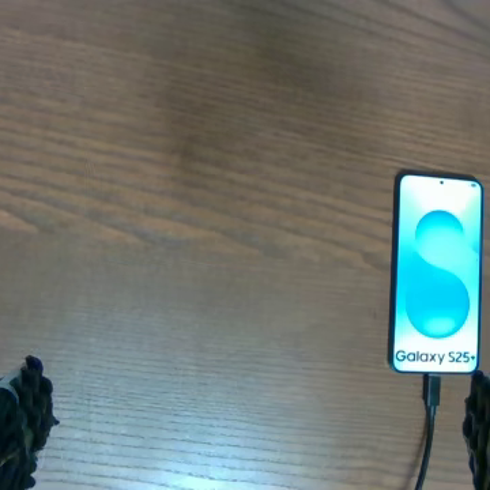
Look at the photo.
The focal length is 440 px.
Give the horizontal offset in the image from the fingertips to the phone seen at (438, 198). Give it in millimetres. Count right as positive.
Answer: 142
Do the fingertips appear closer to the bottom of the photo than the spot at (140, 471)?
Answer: no
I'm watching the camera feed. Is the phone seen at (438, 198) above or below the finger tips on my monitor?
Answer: above
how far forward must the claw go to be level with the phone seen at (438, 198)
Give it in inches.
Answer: 10.5
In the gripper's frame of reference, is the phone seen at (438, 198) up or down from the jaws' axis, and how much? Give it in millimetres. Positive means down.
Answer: 50
